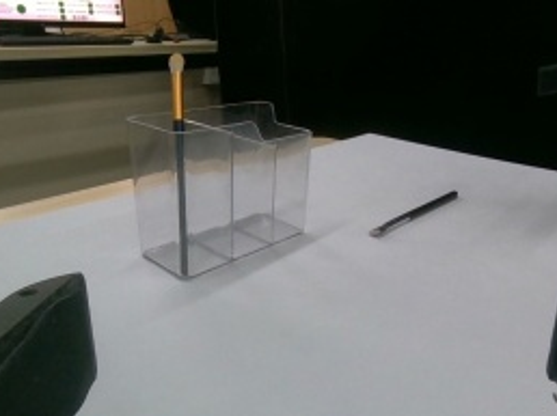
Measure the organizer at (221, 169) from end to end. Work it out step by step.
Physical size ≈ 12.9 cm
Endpoints: (137, 198), (307, 180)
Size in the image = √((307 − 137)² + (198 − 180)²) = 171 px
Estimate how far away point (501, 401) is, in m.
0.227
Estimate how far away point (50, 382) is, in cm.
7.5
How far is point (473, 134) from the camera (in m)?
1.222
